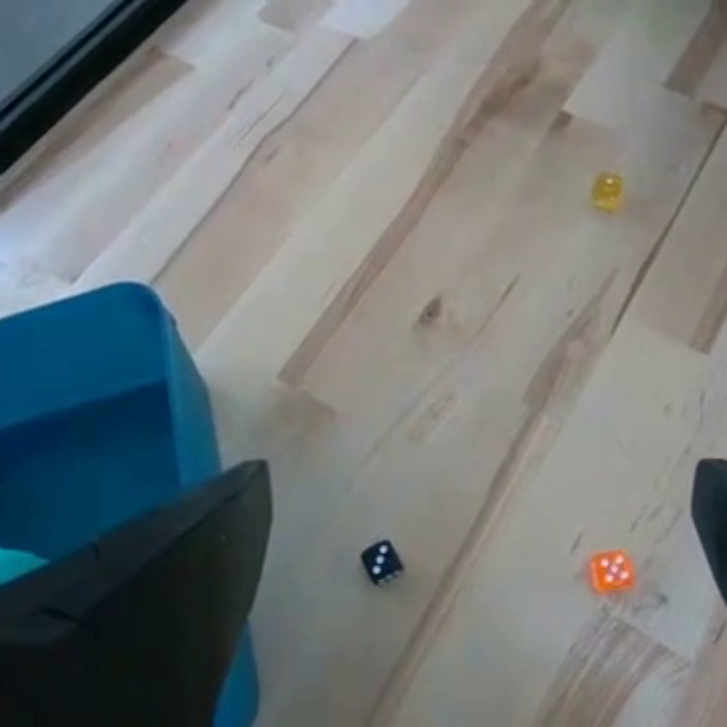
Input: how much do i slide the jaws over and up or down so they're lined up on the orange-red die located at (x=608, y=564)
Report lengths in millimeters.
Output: 63 mm to the right; 111 mm down
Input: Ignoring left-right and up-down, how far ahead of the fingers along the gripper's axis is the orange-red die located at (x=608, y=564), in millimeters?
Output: 127 mm
